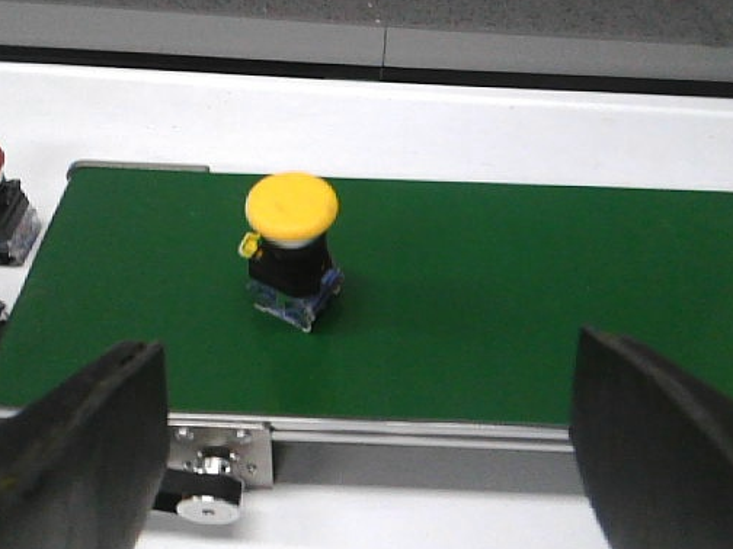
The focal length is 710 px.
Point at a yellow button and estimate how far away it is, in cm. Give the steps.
Pixel: (291, 206)
Opposite edges: (246, 207), (338, 207)
Apparent size = 338 - 246 = 92 px
Actual size: about 3.7 cm
Distance from the camera = focal length * actual size / apparent size = 710 * 3.7 / 92 = 28.6 cm
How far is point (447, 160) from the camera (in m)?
0.516
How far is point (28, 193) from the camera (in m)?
0.478
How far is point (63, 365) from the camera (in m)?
0.319
